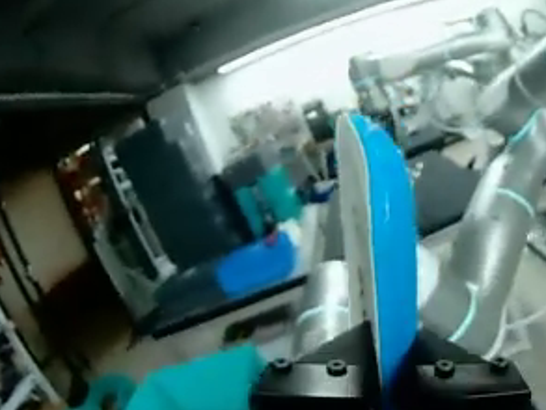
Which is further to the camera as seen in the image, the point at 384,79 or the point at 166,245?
the point at 166,245

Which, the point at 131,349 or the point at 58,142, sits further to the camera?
the point at 58,142

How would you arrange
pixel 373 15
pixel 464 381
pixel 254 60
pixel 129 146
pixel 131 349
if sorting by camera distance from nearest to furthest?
pixel 464 381
pixel 129 146
pixel 131 349
pixel 373 15
pixel 254 60

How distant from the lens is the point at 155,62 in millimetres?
5081

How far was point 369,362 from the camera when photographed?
0.287 feet

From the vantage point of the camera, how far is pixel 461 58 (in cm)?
116.1

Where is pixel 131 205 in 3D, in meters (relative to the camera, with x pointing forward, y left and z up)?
(3.957, 1.504, -0.023)

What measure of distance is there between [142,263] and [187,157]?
102.87 inches

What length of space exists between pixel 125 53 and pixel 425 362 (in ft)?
17.088

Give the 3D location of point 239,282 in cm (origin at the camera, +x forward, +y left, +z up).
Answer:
(158.4, 14.4, -31.0)

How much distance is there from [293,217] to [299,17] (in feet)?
11.465

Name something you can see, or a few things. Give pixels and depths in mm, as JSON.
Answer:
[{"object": "insole", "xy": [379, 252], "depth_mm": 92}]

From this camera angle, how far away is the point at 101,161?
13.373ft

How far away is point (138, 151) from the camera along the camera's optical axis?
1848 mm

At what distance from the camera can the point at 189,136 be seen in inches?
74.92

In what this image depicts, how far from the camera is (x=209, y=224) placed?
6.126 ft

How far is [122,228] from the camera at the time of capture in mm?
4046

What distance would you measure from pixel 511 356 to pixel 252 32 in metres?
4.668
